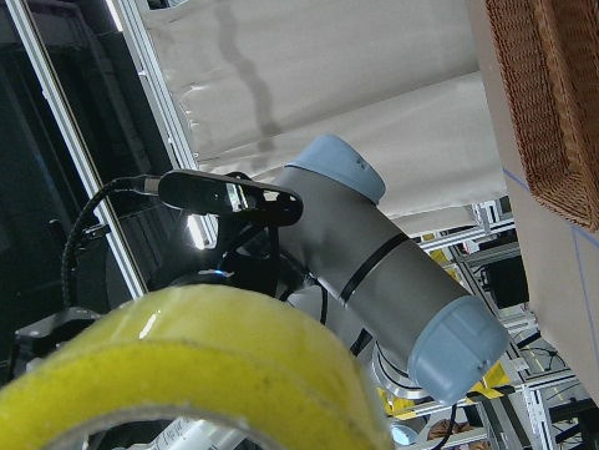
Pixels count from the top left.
Okay, the spot at pixel (547, 263) versus the spot at pixel (366, 404): which one's closer to the camera?
A. the spot at pixel (366, 404)
B. the spot at pixel (547, 263)
Answer: A
Okay, the spot at pixel (262, 75) versus the spot at pixel (353, 420): which one's closer to the camera?
A. the spot at pixel (262, 75)
B. the spot at pixel (353, 420)
Answer: B
Okay, the spot at pixel (448, 102) versus the spot at pixel (201, 304): which one's closer to the camera?
A. the spot at pixel (448, 102)
B. the spot at pixel (201, 304)
Answer: B
Now find how far the spot at pixel (262, 75) is from the spot at pixel (353, 420).
A. 3001 millimetres
B. 1788 millimetres
C. 1065 millimetres
Answer: B
